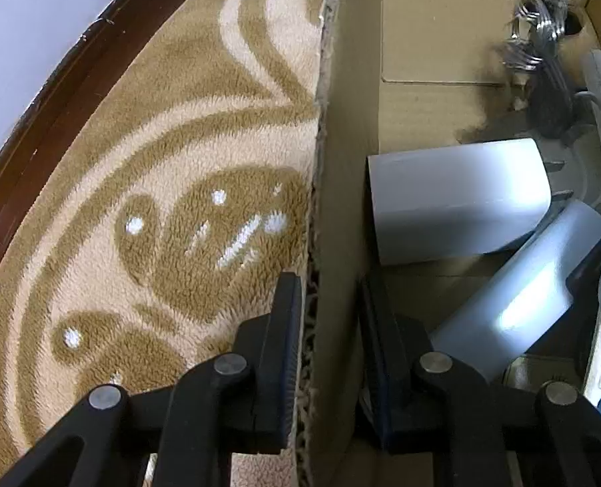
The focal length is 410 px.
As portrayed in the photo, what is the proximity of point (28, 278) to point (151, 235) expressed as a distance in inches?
4.06

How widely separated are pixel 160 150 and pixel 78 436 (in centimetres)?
19.7

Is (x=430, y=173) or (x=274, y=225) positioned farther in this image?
(x=274, y=225)

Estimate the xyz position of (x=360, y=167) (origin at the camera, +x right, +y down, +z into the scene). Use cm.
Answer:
(1.8, -2.3, 12.1)

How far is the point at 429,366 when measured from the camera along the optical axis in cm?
7.7

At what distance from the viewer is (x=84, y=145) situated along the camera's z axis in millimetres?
252

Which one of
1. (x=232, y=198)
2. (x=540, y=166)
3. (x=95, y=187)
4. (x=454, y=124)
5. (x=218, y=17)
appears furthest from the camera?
(x=218, y=17)

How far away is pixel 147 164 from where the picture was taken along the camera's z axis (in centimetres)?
22.9

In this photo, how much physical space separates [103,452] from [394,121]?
0.179 metres

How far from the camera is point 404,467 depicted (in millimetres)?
146

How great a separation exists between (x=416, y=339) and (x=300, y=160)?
5.37 inches

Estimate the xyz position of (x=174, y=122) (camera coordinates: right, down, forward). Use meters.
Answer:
(-0.078, -0.072, 0.235)

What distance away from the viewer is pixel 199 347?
187mm

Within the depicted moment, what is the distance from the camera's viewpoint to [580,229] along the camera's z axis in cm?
11.5

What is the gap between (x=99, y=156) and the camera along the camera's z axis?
243 mm

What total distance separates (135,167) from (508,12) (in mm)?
241

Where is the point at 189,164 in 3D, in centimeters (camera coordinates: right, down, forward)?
(-6.2, -4.3, 22.1)

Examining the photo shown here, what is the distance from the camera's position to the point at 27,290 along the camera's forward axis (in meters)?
0.224

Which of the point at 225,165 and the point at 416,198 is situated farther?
the point at 225,165

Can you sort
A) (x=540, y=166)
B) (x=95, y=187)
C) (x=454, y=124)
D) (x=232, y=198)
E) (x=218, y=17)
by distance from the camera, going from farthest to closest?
1. (x=218, y=17)
2. (x=95, y=187)
3. (x=232, y=198)
4. (x=454, y=124)
5. (x=540, y=166)

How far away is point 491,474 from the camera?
5.2cm

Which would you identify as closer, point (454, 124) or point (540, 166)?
point (540, 166)

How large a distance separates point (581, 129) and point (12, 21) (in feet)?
3.287
